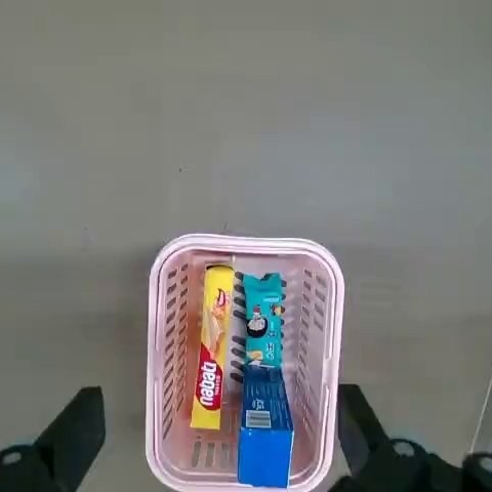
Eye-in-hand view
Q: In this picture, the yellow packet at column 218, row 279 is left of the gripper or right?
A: left
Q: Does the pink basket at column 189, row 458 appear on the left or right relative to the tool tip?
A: left
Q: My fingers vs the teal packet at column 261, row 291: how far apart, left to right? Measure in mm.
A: right: 27 millimetres
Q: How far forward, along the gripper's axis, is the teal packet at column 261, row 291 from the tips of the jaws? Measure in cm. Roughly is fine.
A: 37 centimetres
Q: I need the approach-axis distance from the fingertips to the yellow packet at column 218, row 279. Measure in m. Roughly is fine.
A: 0.30 metres
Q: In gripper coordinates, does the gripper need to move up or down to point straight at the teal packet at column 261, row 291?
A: down
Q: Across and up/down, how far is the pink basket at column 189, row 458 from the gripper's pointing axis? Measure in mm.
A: left: 59 millimetres, then down: 223 millimetres
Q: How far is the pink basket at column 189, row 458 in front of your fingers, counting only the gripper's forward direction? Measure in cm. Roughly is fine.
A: 28 centimetres
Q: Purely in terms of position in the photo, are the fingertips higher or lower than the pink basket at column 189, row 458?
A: higher
